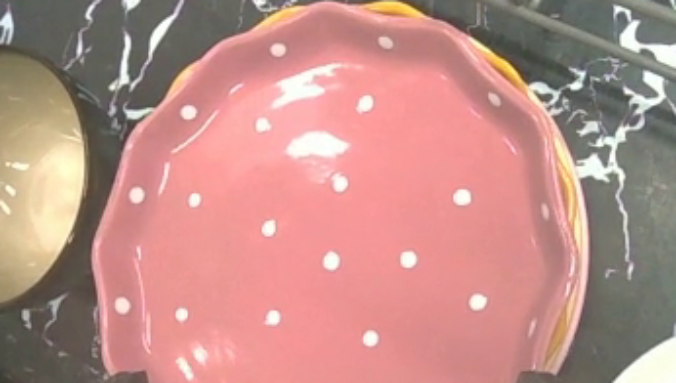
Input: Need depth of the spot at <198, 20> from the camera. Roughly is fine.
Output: About 434 millimeters.
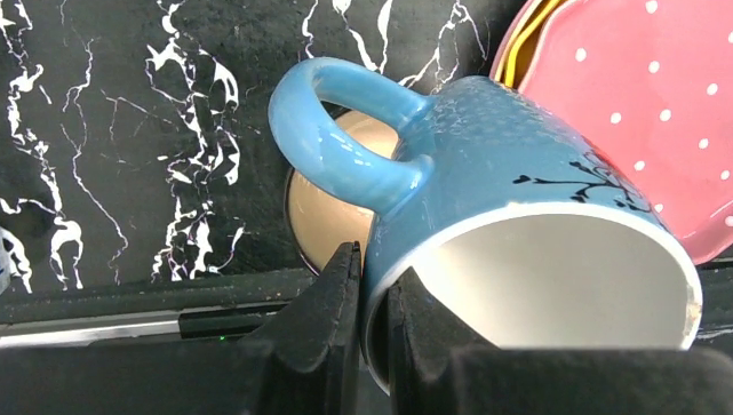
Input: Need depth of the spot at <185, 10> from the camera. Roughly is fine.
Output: About 286 millimeters.
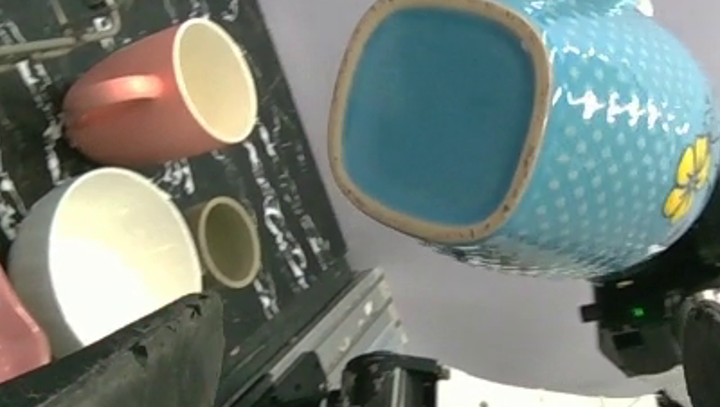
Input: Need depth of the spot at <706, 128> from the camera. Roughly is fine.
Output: About 195 millimeters.
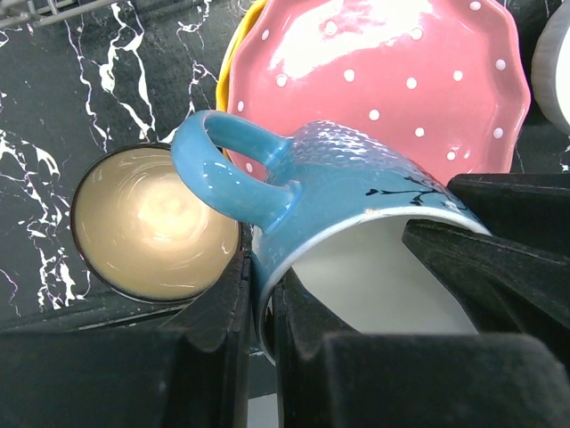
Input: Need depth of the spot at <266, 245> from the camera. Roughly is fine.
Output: About 118 millimeters.
